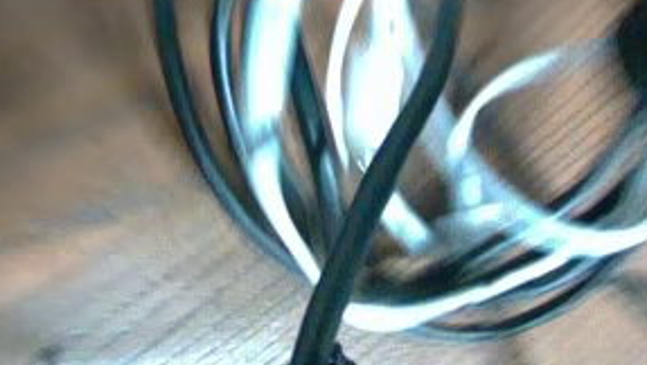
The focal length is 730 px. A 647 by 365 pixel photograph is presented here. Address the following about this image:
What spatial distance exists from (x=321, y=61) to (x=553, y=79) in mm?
75

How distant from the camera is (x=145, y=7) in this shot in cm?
16.9

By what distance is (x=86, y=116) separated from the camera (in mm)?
164

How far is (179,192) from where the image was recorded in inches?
6.79

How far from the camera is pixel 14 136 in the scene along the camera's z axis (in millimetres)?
157

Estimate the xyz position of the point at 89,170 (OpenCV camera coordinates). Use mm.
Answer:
(-53, -3, 164)

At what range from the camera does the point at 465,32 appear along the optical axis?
20.5 centimetres

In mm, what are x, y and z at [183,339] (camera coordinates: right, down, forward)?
(-33, 37, 173)

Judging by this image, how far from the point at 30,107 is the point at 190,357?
69 millimetres

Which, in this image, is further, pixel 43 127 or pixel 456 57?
pixel 456 57

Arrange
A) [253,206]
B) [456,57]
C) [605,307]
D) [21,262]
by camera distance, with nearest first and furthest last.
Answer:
[21,262] < [253,206] < [456,57] < [605,307]

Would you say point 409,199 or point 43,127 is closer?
point 43,127

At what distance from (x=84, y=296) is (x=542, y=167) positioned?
13.2cm

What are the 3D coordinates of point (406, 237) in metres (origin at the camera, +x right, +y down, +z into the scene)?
(0.022, 0.015, 0.197)

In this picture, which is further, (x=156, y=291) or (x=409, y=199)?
(x=409, y=199)

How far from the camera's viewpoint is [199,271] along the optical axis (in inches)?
6.87

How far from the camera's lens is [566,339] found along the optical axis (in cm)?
21.9

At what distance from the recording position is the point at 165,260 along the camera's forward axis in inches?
6.73

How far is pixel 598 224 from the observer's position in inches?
8.79

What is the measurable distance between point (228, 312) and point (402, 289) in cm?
4.8

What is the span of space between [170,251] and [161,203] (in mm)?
11

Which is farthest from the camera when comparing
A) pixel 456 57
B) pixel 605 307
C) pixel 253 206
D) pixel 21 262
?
pixel 605 307

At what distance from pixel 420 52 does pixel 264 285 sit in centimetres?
7.4
